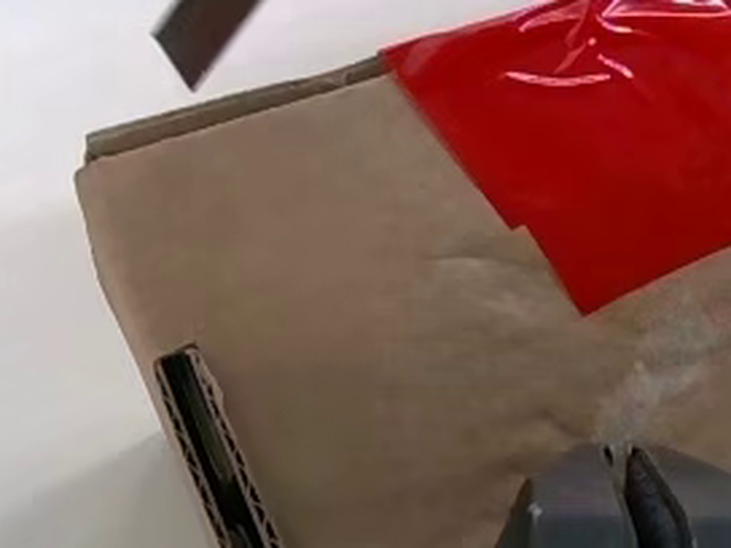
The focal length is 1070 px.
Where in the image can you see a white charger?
not in the image
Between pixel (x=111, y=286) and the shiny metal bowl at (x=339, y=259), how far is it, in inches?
shiny metal bowl not found
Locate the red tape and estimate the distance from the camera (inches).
(x=630, y=116), 5.1 inches
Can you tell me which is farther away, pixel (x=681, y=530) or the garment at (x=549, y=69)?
not in view
